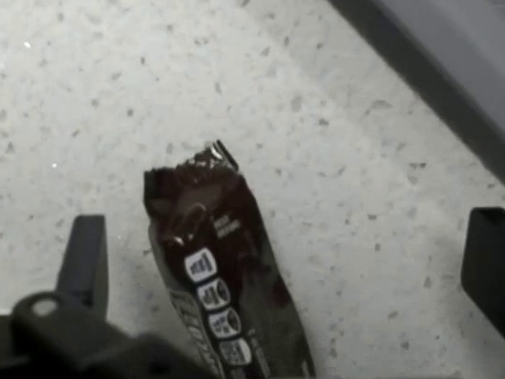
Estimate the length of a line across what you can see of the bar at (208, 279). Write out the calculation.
Physical size ≈ 3.0 cm
Endpoints: (168, 294), (273, 255)
Apparent size = sqrt((273 - 168)^2 + (294 - 255)^2) = 112 px
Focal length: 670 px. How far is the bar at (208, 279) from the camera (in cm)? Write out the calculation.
Depth = focal length * physical size / apparent size = 670 * 3.0 / 112 = 17.9 cm
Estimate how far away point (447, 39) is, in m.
0.157
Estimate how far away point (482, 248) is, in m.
0.152
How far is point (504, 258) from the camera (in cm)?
14.2
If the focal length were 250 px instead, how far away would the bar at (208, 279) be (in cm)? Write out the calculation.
Depth = focal length * physical size / apparent size = 250 * 3.0 / 112 = 6.7 cm
